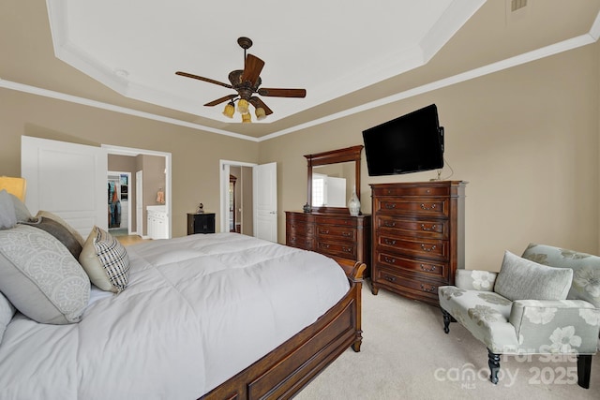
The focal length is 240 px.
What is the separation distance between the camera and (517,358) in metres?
1.81

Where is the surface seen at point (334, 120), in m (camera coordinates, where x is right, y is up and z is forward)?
(0.59, 1.36, 4.12)

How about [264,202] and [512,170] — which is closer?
[512,170]

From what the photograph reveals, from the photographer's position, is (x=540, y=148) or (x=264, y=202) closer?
(x=540, y=148)

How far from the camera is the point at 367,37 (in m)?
2.38

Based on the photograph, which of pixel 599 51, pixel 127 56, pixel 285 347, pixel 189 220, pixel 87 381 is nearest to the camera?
pixel 87 381

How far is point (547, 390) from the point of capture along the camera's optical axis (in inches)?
60.1

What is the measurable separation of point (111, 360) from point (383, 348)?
1836mm

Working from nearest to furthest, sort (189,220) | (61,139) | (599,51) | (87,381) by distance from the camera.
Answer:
(87,381) → (599,51) → (61,139) → (189,220)

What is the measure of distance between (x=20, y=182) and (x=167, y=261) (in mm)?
2400

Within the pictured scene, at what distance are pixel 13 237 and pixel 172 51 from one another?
2447mm

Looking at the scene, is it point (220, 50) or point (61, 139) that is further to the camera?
point (61, 139)

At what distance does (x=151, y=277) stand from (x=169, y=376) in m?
0.60

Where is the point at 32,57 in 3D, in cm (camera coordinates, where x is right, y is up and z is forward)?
(-271, 144, 244)

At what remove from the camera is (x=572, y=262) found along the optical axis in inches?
68.4

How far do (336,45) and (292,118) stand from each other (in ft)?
6.14

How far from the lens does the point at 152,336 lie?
0.90 m

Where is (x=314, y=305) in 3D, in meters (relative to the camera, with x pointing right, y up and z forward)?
(0.09, -0.65, 1.47)

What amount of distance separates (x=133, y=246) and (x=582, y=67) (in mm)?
4293

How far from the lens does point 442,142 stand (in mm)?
2543

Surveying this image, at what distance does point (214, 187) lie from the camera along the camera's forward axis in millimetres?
4871

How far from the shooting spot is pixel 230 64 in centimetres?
283

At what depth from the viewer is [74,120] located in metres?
3.40
